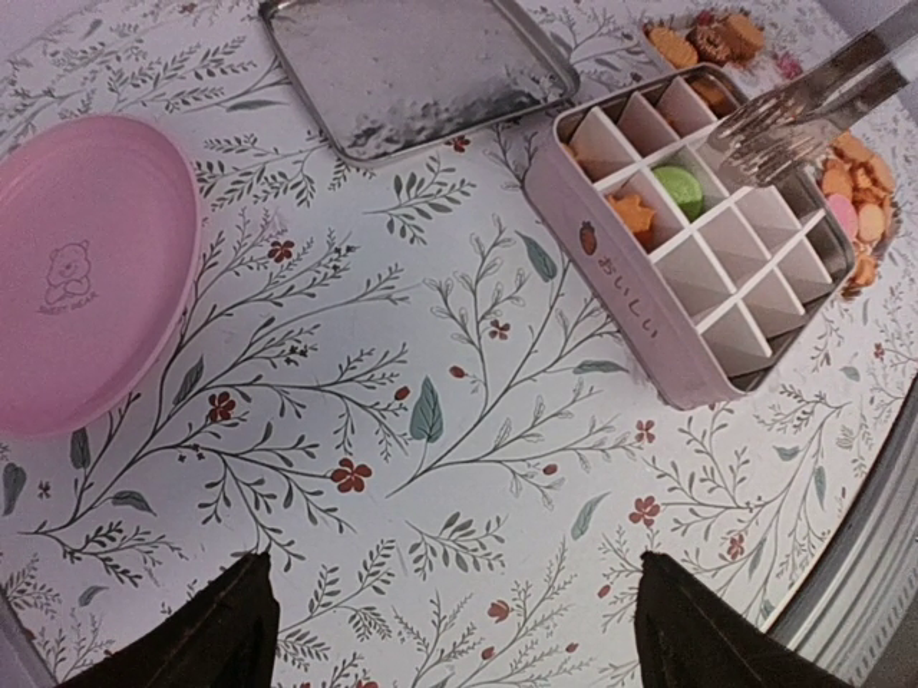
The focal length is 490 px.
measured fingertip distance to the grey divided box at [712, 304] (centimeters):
22
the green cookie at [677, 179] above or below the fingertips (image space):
above
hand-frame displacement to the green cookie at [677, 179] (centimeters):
right by 13, then up by 6, then forward by 22
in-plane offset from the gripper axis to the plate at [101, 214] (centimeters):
left by 21, then up by 5
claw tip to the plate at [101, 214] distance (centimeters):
29
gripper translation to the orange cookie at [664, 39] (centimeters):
right by 18, then up by 17, then forward by 35
